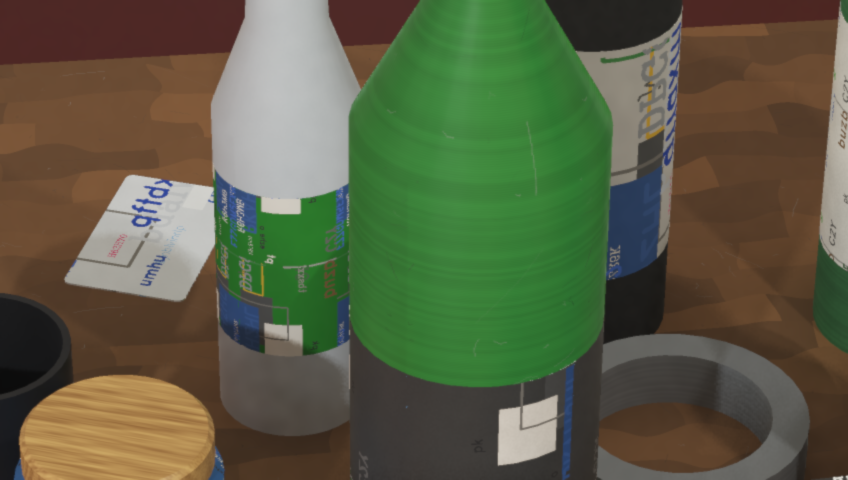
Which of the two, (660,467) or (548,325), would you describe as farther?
(660,467)

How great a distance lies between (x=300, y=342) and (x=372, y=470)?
166 millimetres

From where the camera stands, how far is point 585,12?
1307 mm

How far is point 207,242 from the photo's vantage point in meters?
1.470

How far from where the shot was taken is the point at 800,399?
134.3cm

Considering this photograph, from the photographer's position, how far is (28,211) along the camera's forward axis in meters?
1.490

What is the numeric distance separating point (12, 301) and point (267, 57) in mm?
137

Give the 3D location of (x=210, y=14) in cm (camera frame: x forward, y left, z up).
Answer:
(288.4, 18.2, 19.2)

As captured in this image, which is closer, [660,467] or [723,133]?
[660,467]

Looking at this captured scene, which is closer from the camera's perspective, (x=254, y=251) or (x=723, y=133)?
(x=254, y=251)

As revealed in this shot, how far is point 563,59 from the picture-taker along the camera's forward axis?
3.605ft

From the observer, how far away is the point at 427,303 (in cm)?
111.7

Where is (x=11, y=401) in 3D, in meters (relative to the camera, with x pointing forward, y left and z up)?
(1.245, 0.152, -0.059)

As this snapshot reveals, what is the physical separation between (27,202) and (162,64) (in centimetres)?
12.7

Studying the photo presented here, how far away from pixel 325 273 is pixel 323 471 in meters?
0.082

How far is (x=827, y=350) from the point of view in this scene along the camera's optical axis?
141.0cm

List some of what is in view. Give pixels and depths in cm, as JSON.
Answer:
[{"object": "card", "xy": [149, 240], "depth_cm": 147.1}]

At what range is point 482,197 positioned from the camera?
3.571ft
